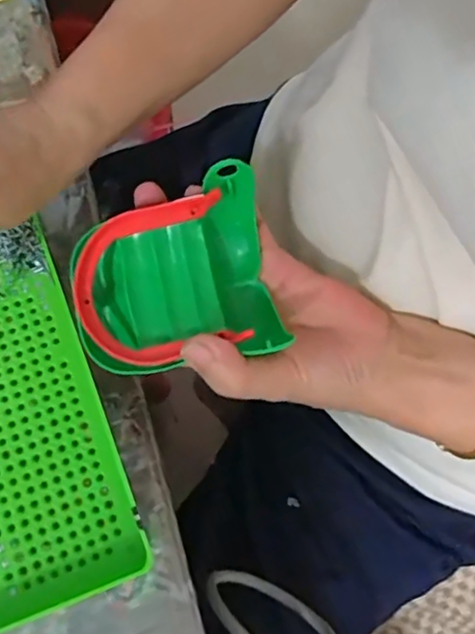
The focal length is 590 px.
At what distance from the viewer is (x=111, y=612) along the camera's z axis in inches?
11.97

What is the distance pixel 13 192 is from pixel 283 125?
212 millimetres

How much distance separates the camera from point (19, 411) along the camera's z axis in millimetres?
313

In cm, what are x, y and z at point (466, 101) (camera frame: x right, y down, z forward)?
(8.4, -8.2, 22.6)

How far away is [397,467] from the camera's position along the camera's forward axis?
0.44m

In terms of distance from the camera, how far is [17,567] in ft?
0.96

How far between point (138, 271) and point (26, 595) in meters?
0.17

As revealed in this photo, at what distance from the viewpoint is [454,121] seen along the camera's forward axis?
234mm

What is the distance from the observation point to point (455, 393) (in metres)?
0.32

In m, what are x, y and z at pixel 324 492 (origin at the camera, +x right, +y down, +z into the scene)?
(0.062, 0.129, 0.465)

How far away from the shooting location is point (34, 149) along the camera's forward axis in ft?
0.78

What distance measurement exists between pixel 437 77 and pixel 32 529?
0.913 ft

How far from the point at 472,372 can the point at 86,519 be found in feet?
0.69

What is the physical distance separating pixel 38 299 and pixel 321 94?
0.678ft

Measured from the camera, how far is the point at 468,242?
25.4cm

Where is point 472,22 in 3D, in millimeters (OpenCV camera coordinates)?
(81, -105, 211)

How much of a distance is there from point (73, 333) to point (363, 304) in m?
0.16

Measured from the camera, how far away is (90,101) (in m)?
0.26
